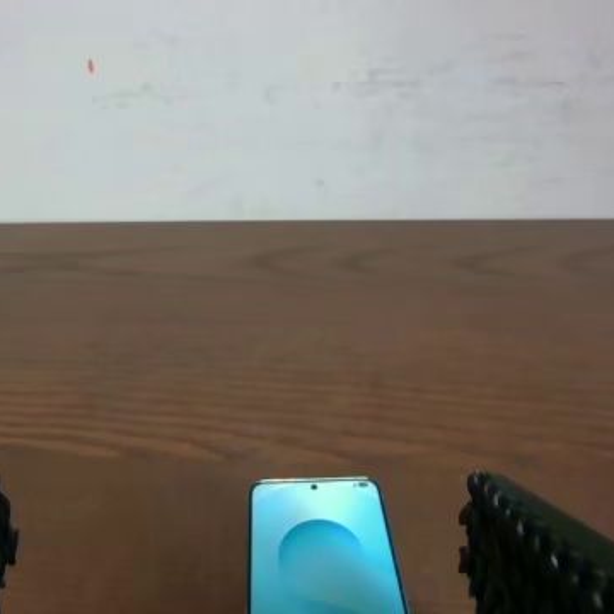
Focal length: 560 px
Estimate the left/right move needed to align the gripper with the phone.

Maybe 36 mm to the right.

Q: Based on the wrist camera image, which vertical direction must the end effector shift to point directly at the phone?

Looks like down.

